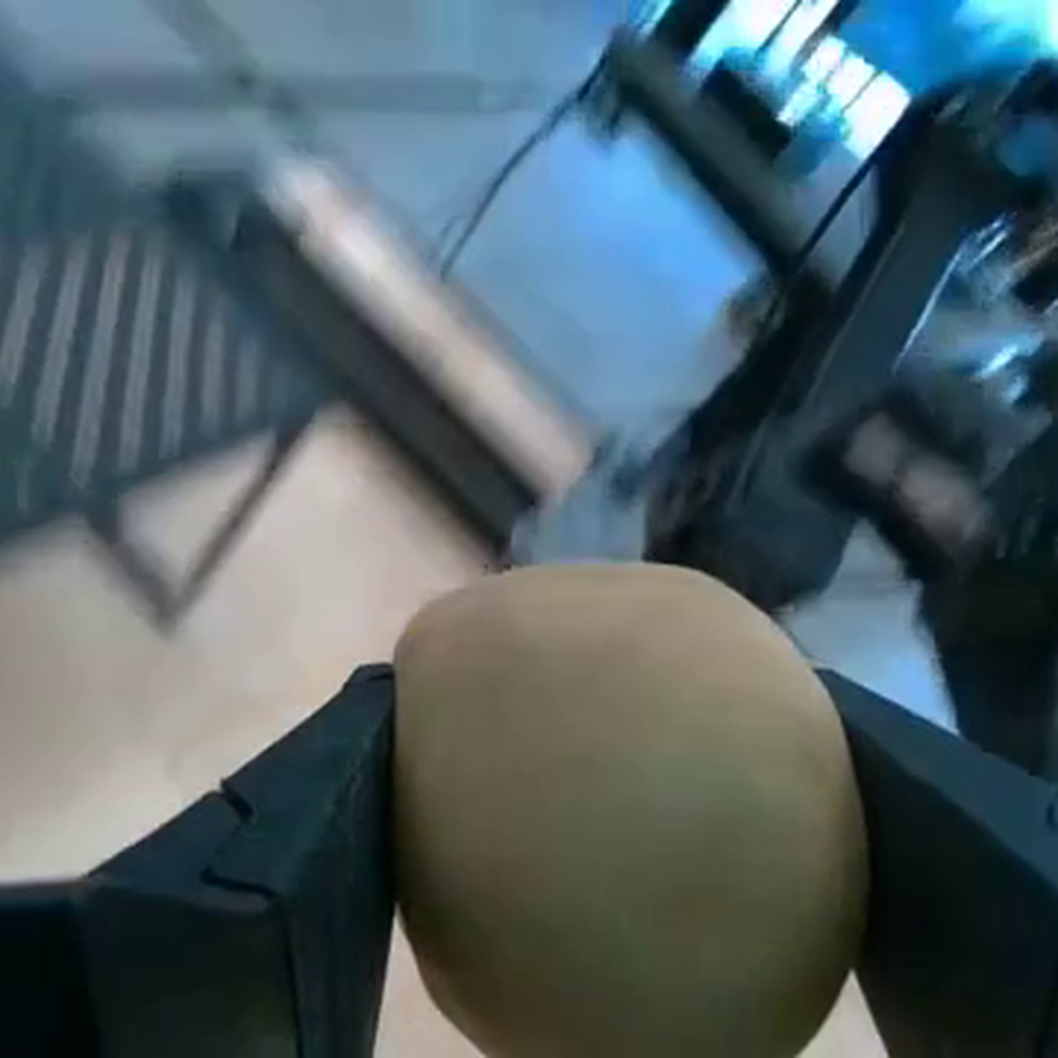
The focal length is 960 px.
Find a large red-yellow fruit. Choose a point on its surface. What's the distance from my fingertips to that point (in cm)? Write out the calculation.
Where the fingertips would meet: pixel (607, 705), depth ~ 11.0 cm
Large red-yellow fruit: pixel (633, 871), depth ~ 8.2 cm
Forward = object depth - fingertip depth = 8.2 - 11.0 = -2.8 cm
Right of the fingertips ~ 0.0 cm
Down from the fingertips ~ 1.0 cm
Total distance = sqrt(forward**2 + right**2 + down**2) = sqrt((-2.8)**2 + 0.0**2 + 1.0**2) = 3.0 cm
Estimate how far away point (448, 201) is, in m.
2.719
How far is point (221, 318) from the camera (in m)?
0.326
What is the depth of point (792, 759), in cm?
8.7
